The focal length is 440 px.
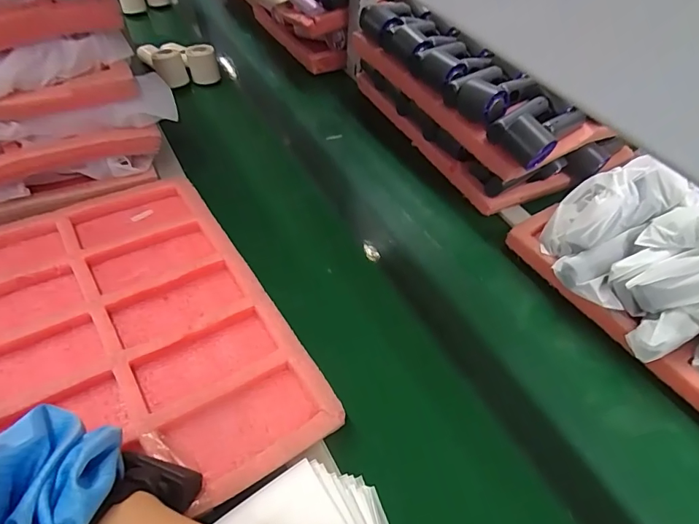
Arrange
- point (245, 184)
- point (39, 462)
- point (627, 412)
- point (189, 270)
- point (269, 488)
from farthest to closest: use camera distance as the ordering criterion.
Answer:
1. point (245, 184)
2. point (627, 412)
3. point (189, 270)
4. point (269, 488)
5. point (39, 462)

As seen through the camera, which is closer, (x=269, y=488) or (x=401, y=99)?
(x=269, y=488)

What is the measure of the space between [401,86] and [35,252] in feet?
2.010

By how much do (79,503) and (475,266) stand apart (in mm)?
610

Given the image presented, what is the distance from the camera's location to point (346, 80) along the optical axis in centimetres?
107.2

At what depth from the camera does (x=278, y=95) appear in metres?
1.132

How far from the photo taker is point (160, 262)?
22.17 inches

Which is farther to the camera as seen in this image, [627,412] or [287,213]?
[287,213]

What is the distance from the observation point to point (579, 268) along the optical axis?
53.4 cm

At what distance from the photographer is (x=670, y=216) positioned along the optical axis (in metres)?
0.549

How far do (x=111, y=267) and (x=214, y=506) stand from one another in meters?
0.327

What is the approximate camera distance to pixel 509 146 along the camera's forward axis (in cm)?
61.5

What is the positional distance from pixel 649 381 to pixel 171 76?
3.077ft

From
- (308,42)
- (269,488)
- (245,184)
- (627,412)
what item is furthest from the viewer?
(308,42)

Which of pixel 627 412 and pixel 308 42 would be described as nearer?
pixel 627 412

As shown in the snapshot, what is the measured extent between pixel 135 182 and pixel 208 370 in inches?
12.72

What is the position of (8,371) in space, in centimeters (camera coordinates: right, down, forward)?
(-34.5, 11.2, 45.2)

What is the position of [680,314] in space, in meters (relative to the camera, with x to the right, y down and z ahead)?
(0.378, 0.060, 0.488)

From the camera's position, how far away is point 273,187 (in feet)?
2.521

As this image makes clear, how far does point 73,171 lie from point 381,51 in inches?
21.12

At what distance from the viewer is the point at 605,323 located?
0.537 meters

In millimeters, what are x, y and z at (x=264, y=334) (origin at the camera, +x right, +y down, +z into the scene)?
(-95, 82, 493)

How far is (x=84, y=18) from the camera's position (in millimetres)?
544
